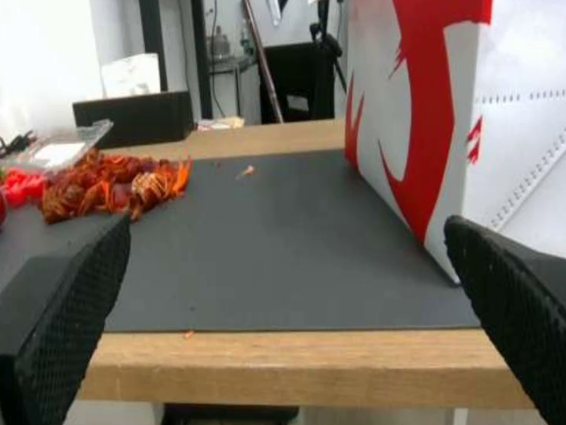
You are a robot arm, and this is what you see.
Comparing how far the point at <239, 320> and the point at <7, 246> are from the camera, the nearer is the point at <239, 320>.
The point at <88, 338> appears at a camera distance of 9.1 centimetres.
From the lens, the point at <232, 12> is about 254.1 centimetres away.
